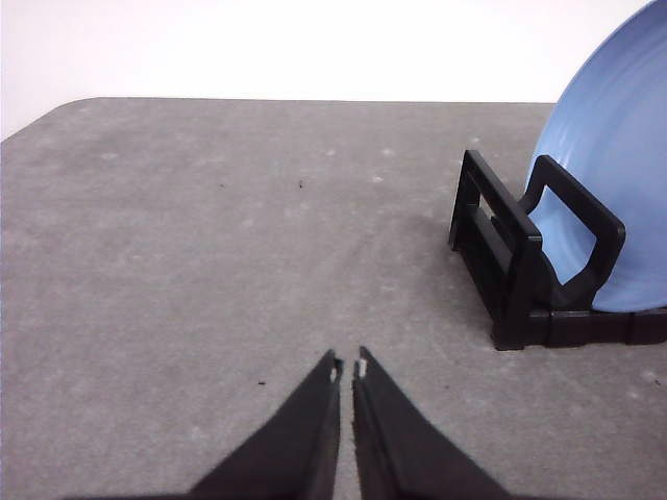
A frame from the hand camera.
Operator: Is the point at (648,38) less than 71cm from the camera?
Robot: yes
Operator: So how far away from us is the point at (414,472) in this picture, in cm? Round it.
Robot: Roughly 7cm from the viewpoint.
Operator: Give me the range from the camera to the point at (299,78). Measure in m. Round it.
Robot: Estimated at 0.67m.
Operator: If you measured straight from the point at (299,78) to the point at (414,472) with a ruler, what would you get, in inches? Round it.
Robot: Best guess: 26in.
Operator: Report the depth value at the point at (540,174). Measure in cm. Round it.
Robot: Approximately 33cm.
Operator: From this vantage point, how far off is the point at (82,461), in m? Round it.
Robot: I'd estimate 0.22m.
